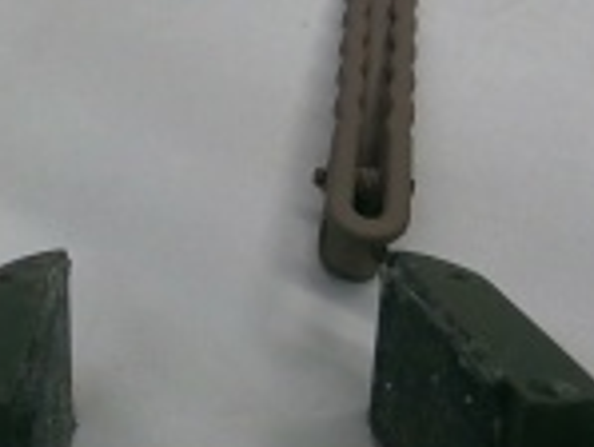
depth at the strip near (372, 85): 13.0 centimetres
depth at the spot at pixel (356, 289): 11.9 centimetres
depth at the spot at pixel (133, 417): 10.4 centimetres
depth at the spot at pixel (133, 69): 13.7 centimetres
